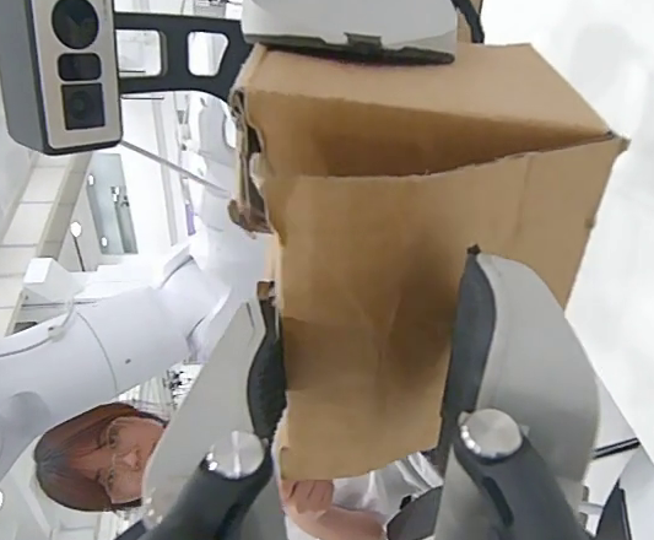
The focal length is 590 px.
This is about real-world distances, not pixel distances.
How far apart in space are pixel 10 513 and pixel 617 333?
524.6 cm

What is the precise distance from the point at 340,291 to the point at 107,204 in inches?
256.54

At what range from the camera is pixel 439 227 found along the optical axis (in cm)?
12.3

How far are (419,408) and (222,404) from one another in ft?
0.21

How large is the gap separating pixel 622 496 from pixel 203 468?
88.2 cm

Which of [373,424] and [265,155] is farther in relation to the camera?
[373,424]

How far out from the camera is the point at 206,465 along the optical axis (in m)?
0.09

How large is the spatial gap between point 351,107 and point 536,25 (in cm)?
42.4

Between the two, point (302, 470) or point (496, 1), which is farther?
point (496, 1)

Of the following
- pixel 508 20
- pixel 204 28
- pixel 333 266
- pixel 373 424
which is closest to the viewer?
pixel 333 266

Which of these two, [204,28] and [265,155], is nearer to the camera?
[265,155]

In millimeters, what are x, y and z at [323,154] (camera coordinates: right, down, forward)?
(-1, -25, 128)

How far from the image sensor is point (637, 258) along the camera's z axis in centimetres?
36.6

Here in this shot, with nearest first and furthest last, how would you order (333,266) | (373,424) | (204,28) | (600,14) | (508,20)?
(333,266)
(373,424)
(204,28)
(600,14)
(508,20)

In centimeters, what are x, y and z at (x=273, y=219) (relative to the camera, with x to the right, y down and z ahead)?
(-1.2, -1.1, 12.2)

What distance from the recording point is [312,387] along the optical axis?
140 mm

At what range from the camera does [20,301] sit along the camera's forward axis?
524.2cm

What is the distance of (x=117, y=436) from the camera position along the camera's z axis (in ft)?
3.13

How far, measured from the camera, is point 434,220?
4.81 inches

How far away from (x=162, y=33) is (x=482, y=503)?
0.825 ft

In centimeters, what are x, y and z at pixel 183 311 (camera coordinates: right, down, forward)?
(-13.3, 3.6, 54.6)

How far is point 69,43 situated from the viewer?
8.61 inches

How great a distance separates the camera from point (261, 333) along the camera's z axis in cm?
11.9
